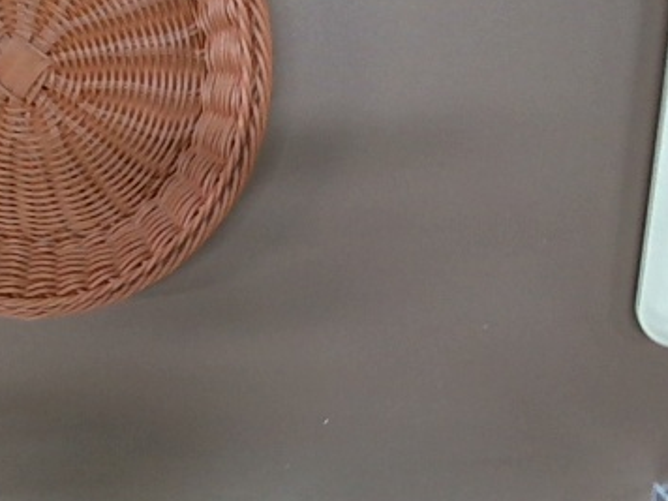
Q1. Taking the basket at x=0, y=72 as the closer one, how much farther is the point at x=91, y=464? Reply in plain English.
A1. From the camera, the point at x=91, y=464 is more distant than the basket at x=0, y=72 by 10.4 cm.

Q2. How far is the point at x=91, y=464 from the basket at x=0, y=72? Reply in plain English.
A2. In the real scene, the point at x=91, y=464 and the basket at x=0, y=72 are separated by 29.3 cm, point to point.

Q3. Is the point at x=44, y=79 further back in the scene than the point at x=592, y=376? (Y/N)
A3. N

Q4. what is distance of the point at x=239, y=462 to the camera
Reply in plain English.
A4. Measured from the camera, the point at x=239, y=462 is 54.3 cm away.

Q5. How far is the point at x=160, y=154 from where the picture was taken? Reply in plain English.
A5. The camera is separated from the point at x=160, y=154 by 44.8 cm.

Q6. Give me the range from the camera to the point at x=394, y=318. Reply in plain English.
A6. The estimated depth of the point at x=394, y=318 from the camera is 51.6 cm.

Q7. What's the depth of the point at x=441, y=166 in this frame? Reply in plain English.
A7. The point at x=441, y=166 is at a depth of 48.3 cm.

